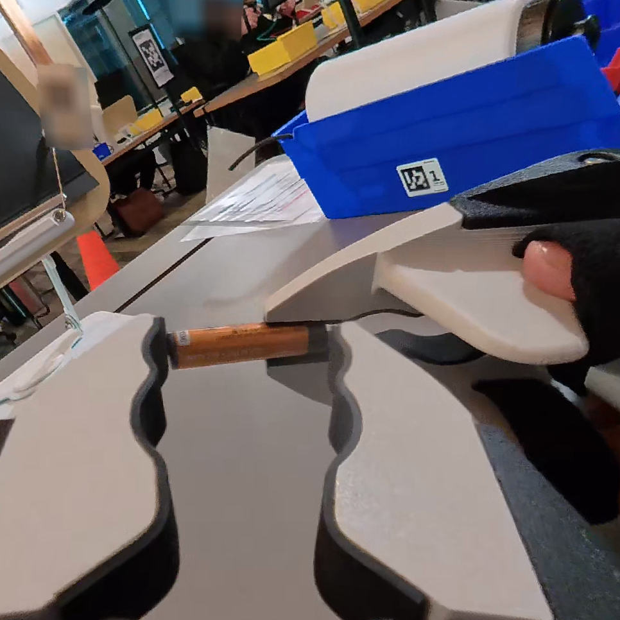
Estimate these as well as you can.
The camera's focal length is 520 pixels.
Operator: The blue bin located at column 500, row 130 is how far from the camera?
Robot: 39.2 centimetres.
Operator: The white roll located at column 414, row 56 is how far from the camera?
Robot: 41.4 centimetres.
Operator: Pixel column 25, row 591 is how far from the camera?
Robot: 5.8 centimetres.
